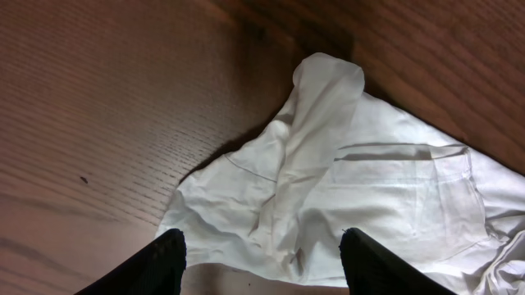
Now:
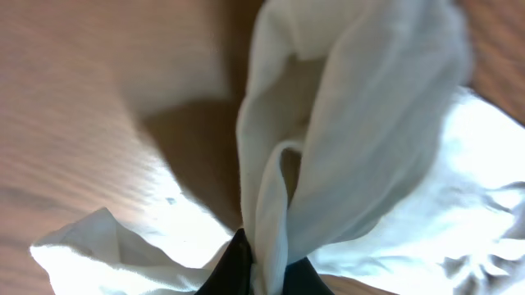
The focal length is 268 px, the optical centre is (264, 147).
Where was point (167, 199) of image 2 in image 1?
[82, 179]
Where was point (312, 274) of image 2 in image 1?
on the gripper
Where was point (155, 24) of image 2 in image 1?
[53, 29]
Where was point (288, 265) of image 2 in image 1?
on the gripper
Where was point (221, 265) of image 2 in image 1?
on the gripper
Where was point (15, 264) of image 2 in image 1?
out of view
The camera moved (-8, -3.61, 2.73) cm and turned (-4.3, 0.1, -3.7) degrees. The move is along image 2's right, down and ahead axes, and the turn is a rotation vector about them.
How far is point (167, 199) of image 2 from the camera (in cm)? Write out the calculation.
Same point in image 1: (82, 179)
Lens distortion: small
Without the rotation = (82, 179) rotated by (4.3, -0.1, 3.7) degrees = (81, 147)
Shift in x = 81 − 167 = -86 px
Pixels from centre = 81 − 264 = -183 px
Depth = (focal length × move right − pixels from centre × move ahead) ÷ shift = (268 × (-8) − (-183) × 2.73) ÷ (-86) = (-2144 − (-499.59)) ÷ (-86) = -1644.41 ÷ (-86) = 19.1 cm
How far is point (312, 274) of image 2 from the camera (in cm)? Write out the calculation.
Same point in image 1: it moves with the camera, so can't triangulate
Depth by eye ≈ 6.2 cm
